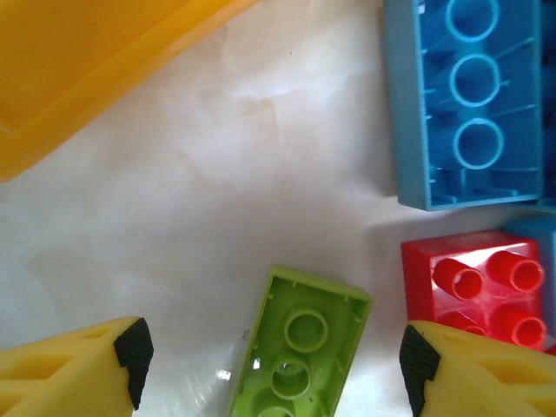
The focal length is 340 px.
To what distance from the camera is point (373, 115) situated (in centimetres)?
10.8

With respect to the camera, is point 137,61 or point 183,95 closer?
point 137,61

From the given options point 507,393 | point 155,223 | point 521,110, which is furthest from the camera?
point 155,223

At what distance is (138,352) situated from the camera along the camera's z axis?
8.8cm

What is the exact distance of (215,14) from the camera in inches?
3.17

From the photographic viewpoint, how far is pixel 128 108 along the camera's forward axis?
10.6 cm

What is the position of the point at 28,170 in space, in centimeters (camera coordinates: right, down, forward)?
(-7.7, -1.3, 10.7)

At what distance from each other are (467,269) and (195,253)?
8.0 centimetres

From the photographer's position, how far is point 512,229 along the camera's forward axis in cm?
10.7

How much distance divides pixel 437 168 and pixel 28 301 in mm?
136

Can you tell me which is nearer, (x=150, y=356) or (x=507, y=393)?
(x=507, y=393)

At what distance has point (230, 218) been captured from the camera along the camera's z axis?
0.11 meters

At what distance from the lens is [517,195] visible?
0.294ft

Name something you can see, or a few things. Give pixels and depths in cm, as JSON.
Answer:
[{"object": "upturned blue brick", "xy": [469, 95], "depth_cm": 9.0}, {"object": "red studded brick", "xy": [476, 282], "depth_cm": 9.3}, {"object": "upturned lime brick", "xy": [300, 344], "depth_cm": 10.5}]

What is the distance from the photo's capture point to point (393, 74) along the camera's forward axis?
10.1 centimetres

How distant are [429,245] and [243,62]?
8.1 cm

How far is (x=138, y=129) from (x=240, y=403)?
3.66 inches

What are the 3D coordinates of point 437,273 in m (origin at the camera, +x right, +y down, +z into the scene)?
(0.046, 0.017, 0.096)
